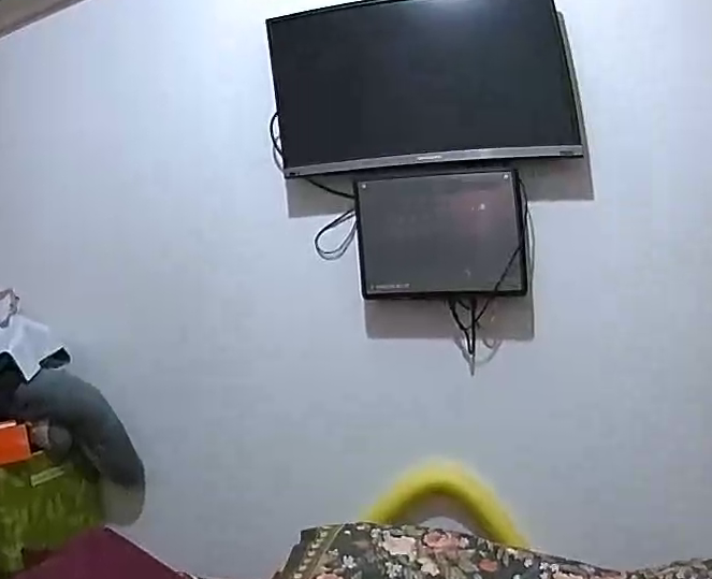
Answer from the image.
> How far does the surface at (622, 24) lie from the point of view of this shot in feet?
4.6 feet.
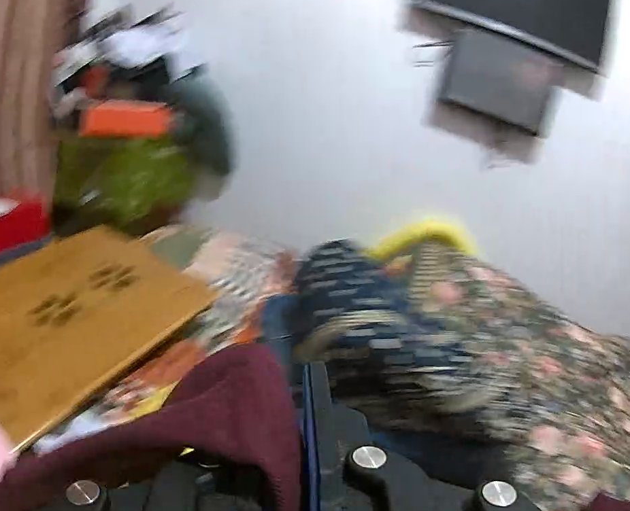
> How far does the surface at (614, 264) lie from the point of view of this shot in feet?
4.1 feet.
